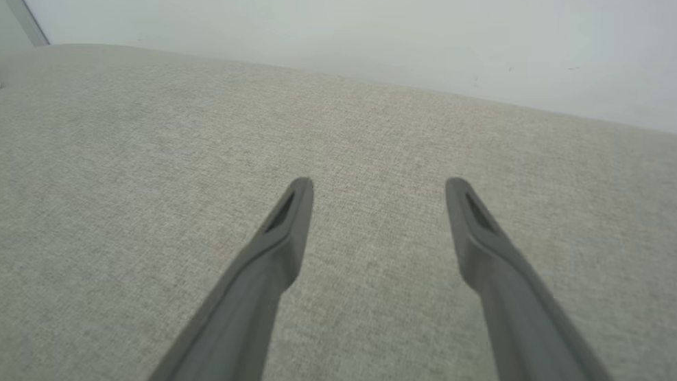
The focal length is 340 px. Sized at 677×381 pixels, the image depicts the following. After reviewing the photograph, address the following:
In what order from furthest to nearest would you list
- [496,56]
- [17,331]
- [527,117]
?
[496,56] > [527,117] > [17,331]

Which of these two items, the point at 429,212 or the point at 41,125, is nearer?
the point at 429,212

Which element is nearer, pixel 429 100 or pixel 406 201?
pixel 406 201

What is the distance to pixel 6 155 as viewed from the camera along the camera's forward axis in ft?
0.82

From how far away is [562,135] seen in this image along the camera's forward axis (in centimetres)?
22.2

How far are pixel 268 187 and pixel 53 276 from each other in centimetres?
10.6

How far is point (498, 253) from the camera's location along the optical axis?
0.08 metres

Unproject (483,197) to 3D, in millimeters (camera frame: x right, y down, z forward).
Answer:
(80, 4, 178)

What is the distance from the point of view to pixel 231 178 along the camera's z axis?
0.678 ft

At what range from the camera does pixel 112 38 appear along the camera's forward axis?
68.3 centimetres

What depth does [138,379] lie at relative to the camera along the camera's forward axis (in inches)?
5.17

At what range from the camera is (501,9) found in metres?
0.35

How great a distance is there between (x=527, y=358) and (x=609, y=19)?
16.06 inches

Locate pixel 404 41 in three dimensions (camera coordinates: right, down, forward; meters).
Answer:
(0.085, -0.195, 0.420)

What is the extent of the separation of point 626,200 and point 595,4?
26.3 cm

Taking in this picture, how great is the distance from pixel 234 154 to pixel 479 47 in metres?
0.32

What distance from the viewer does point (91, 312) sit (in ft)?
0.50

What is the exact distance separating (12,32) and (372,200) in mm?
998

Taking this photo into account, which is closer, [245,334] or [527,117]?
[245,334]

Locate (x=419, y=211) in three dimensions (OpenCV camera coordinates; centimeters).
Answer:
(4.3, 1.1, 17.5)

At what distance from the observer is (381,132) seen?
0.23m

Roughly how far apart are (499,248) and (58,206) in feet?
0.76

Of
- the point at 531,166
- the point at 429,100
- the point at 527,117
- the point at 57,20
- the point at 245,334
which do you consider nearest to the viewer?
the point at 245,334
